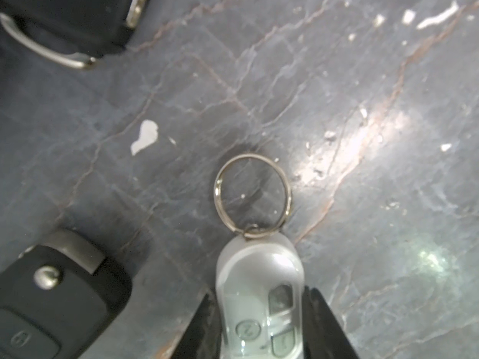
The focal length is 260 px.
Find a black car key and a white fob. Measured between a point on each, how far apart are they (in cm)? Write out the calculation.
Black car key: at (45, 309), depth: about 7.5 cm
White fob: at (260, 273), depth: about 8.3 cm
Difference across the image: about 6.3 cm
Depth difference = 8.3 - 7.5 = 0.8 cm
Straight-line distance = sqrt(difference across the image^2 + depth difference^2) = sqrt(6.3^2 + 0.8^2) = 6.4 cm
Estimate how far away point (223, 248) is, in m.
0.094
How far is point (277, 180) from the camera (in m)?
0.089
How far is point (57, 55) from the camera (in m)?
0.063
